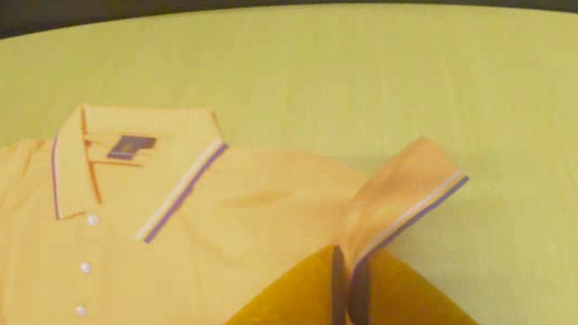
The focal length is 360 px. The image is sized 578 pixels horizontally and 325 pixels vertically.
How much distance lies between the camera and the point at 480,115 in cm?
24.4

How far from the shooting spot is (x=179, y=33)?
356 mm

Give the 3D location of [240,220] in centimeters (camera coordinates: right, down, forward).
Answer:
(-3.3, 4.4, 23.4)

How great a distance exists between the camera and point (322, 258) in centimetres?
14.0

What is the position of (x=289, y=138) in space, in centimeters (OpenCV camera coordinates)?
(0.0, -2.0, 26.5)

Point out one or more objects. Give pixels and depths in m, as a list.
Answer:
- pale wooden table (545, 215): 0.191 m

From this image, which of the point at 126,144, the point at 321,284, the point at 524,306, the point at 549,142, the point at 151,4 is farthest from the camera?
the point at 151,4

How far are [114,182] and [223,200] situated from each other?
97 mm

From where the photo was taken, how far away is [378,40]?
0.305m

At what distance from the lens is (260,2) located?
0.350 metres

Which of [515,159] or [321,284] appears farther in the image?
[515,159]

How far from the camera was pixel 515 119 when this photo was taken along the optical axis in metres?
0.235

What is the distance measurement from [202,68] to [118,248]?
20.1 centimetres

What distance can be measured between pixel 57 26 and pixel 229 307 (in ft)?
1.638

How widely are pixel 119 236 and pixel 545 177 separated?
0.311 meters

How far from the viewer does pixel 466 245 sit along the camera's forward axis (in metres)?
0.195

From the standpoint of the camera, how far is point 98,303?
205 mm

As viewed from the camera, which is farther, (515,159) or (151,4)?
(151,4)
